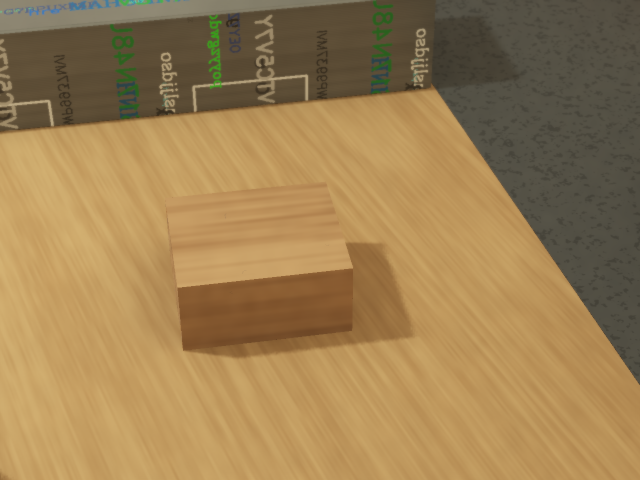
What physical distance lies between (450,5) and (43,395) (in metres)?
0.250

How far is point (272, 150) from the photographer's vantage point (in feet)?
1.405

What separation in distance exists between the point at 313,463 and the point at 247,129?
0.504 feet

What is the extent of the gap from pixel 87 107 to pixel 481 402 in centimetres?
17.9

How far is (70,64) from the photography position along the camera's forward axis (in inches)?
16.78

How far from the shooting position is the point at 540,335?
1.164 feet

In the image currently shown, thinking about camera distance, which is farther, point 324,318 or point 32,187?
point 32,187

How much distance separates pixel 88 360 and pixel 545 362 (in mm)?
122

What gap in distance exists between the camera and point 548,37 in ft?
1.603

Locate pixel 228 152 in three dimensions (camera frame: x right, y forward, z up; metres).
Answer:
(-0.030, 0.427, 0.029)

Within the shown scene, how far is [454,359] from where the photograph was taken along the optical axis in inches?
13.67

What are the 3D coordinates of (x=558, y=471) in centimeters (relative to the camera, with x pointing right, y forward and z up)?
(5.8, 31.5, -5.6)

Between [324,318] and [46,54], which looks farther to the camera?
[46,54]

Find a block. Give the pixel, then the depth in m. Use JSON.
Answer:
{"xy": [258, 265], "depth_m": 0.344}

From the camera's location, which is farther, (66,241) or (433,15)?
(433,15)

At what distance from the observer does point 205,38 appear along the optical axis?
430 millimetres

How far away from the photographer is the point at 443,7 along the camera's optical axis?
50.8 cm

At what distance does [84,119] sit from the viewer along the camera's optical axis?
0.439m
